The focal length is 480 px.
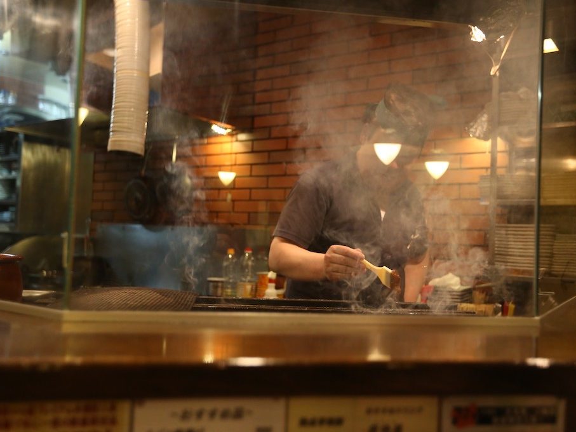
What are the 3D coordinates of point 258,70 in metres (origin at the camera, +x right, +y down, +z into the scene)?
(-0.24, -1.19, 3.88)

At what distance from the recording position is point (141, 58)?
3.98 feet

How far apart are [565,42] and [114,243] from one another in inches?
143

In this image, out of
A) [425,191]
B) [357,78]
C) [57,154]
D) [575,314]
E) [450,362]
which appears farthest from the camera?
[57,154]

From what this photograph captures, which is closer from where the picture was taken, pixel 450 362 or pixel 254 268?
pixel 450 362

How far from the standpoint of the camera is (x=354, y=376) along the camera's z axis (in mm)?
649

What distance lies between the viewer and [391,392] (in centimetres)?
67

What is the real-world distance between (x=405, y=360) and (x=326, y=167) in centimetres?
143

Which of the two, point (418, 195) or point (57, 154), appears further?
point (57, 154)

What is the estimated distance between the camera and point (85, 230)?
4095mm

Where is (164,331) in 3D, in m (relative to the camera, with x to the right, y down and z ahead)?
(-0.21, 0.19, 0.80)

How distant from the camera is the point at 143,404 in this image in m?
0.64

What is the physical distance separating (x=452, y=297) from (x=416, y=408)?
1.01m

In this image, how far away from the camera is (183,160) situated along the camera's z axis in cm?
409

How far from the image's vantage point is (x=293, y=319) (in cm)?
88

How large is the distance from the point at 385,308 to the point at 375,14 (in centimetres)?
86

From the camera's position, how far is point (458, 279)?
6.32ft

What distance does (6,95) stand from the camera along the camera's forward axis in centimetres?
420

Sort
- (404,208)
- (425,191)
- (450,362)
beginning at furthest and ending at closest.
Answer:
1. (425,191)
2. (404,208)
3. (450,362)

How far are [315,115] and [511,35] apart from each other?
8.02ft

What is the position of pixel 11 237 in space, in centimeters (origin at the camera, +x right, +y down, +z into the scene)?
(-280, 22, 489)

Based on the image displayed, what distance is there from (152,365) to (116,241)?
3.78 meters

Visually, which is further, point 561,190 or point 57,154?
point 57,154
